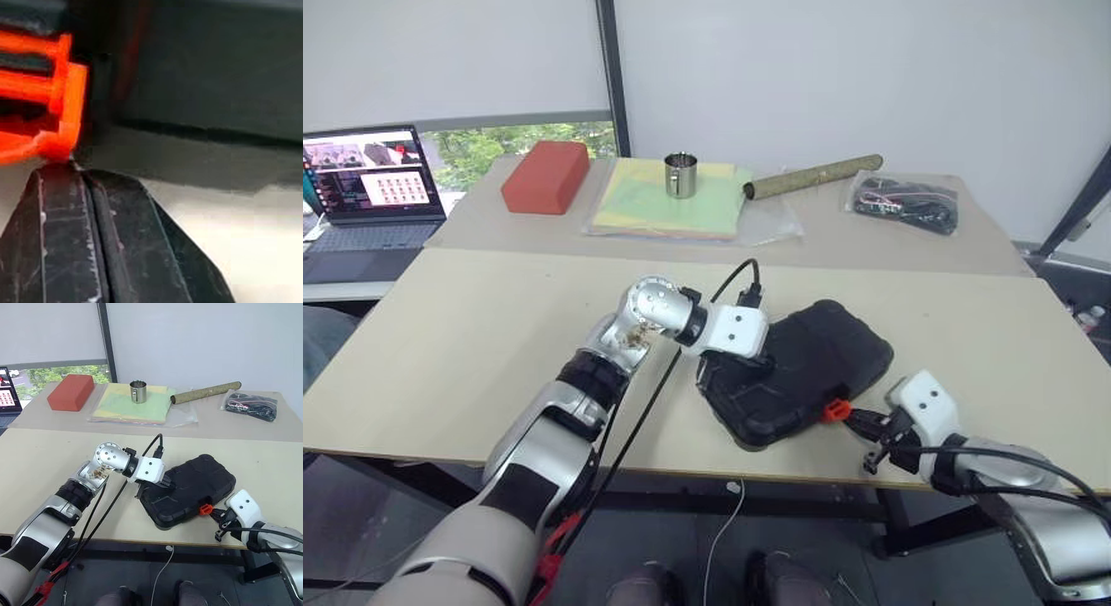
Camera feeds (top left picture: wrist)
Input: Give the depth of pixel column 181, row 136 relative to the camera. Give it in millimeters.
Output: 80
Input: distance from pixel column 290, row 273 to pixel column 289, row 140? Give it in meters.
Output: 0.046
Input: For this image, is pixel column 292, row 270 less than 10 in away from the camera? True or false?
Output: True
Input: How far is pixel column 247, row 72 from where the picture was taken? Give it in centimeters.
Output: 7.1
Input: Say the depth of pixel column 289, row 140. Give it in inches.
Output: 3.3
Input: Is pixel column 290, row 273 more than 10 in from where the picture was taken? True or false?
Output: False
